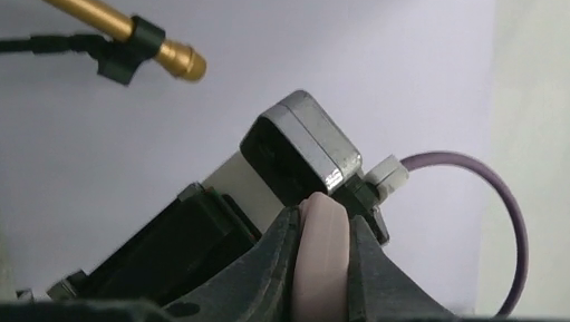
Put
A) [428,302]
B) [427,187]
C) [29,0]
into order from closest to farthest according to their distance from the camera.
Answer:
1. [428,302]
2. [29,0]
3. [427,187]

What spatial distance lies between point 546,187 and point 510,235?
142 mm

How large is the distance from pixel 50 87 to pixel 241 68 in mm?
279

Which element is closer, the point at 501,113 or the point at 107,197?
the point at 107,197

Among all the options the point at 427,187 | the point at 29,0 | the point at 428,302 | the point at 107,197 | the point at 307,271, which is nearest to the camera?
the point at 428,302

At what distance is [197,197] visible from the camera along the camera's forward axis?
0.204 meters

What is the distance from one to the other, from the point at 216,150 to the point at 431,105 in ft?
1.348

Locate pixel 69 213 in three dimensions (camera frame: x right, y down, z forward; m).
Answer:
(-0.329, 0.082, 0.790)

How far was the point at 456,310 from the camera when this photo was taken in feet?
3.543

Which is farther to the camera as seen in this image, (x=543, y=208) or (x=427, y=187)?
(x=543, y=208)

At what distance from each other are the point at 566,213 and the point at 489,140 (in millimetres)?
317

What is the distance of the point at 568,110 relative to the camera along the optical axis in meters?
1.021

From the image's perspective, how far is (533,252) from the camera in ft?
3.628

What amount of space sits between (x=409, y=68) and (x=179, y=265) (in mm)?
760

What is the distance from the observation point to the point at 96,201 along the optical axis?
0.795 m

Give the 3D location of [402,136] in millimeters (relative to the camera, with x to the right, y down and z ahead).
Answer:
(225, -47, 903)

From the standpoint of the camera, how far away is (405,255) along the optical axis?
1001 mm

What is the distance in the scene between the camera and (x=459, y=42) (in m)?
0.886

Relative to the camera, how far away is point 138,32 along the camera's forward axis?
0.620m

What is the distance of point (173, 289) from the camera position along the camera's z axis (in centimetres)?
19.7

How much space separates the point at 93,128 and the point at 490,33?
0.728 meters

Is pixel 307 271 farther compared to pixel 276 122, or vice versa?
pixel 276 122

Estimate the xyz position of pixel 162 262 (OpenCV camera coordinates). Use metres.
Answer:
(-0.048, 0.041, 0.200)
